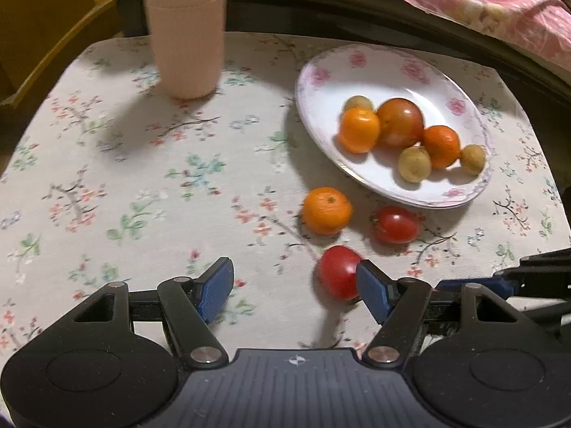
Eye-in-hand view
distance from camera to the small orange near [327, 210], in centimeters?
19.0 cm.
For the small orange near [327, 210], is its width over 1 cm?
Yep.
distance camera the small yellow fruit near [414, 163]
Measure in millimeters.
213 mm.
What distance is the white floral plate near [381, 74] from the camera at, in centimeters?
28.1 cm.
